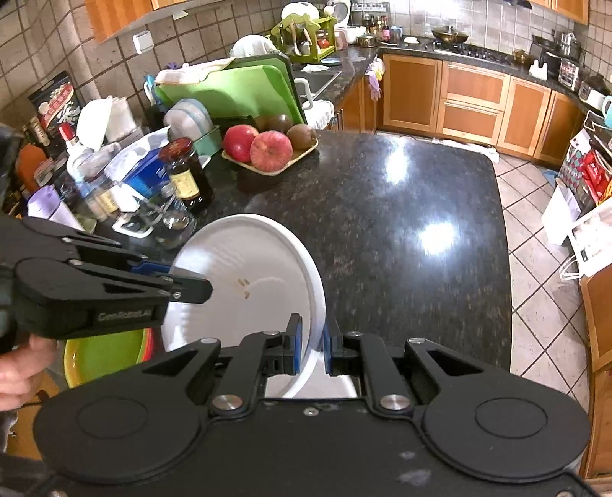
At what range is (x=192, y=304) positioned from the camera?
0.186 meters

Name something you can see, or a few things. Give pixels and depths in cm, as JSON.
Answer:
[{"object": "green bowl", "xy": [100, 358], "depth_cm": 31.7}, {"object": "green cutting board", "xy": [233, 94], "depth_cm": 60.3}]

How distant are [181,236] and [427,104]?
2375mm

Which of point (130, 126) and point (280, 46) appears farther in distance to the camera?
point (280, 46)

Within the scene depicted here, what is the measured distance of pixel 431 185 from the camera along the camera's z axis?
0.462m

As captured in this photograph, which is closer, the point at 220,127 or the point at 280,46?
the point at 220,127

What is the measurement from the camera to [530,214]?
5.375ft

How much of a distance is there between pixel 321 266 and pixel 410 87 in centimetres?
228.7

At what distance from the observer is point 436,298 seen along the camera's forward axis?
0.331 m

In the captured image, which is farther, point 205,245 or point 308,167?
point 308,167

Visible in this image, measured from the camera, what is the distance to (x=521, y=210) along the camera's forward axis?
1670 millimetres

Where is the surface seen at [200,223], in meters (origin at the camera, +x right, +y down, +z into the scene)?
(-0.201, -0.052, 0.473)

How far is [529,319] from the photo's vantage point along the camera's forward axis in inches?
46.84

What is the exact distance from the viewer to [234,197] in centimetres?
50.3

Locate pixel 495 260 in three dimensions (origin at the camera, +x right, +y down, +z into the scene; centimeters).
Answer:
(26.0, 1.1, 35.1)

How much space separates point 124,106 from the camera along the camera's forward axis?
1.458ft

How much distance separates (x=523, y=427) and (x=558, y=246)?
215.5cm

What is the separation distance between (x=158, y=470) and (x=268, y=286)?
0.150m
